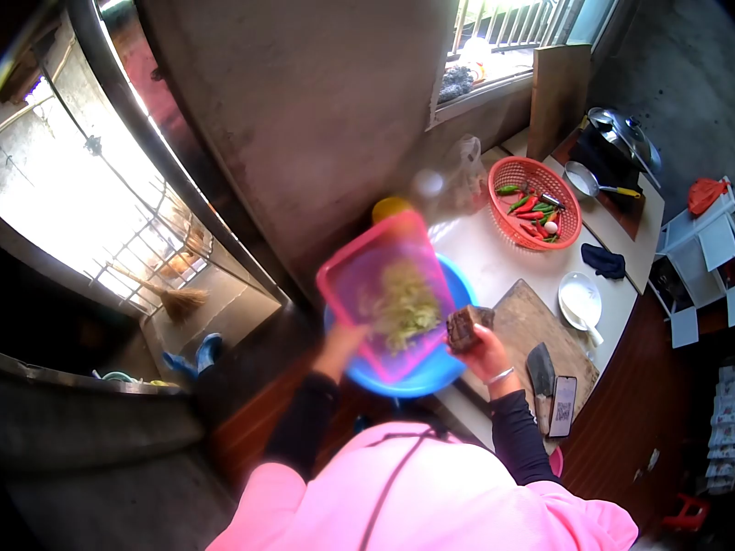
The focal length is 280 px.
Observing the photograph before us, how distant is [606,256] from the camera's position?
2.354 feet

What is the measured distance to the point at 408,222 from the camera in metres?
0.523

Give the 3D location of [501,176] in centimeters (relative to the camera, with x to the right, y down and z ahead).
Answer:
(42.8, -32.5, 80.1)

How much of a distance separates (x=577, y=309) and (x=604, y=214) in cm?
45.6

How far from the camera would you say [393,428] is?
0.444 m

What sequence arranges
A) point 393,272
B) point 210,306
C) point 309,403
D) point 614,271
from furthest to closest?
point 210,306, point 614,271, point 393,272, point 309,403

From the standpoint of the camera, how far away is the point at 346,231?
0.641m

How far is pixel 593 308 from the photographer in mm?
651

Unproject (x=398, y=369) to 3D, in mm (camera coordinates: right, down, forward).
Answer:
(67, 208, 596)

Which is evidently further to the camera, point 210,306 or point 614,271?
point 210,306

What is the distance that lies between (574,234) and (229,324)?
1.614 m

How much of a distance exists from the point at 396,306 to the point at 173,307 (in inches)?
66.56

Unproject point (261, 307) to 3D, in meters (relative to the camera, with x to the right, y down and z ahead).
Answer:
(-0.565, 0.166, 1.421)

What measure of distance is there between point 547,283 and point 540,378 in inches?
11.72

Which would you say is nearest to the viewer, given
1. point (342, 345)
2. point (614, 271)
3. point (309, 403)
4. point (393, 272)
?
point (309, 403)

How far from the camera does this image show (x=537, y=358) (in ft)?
1.921

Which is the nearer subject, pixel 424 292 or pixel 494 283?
pixel 424 292

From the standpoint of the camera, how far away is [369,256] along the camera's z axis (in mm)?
563

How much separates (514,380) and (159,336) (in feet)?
6.726

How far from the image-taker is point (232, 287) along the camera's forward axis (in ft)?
5.519

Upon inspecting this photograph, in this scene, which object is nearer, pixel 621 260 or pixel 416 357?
pixel 416 357

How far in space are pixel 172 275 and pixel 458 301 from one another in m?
1.934

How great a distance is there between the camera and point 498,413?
0.380 meters
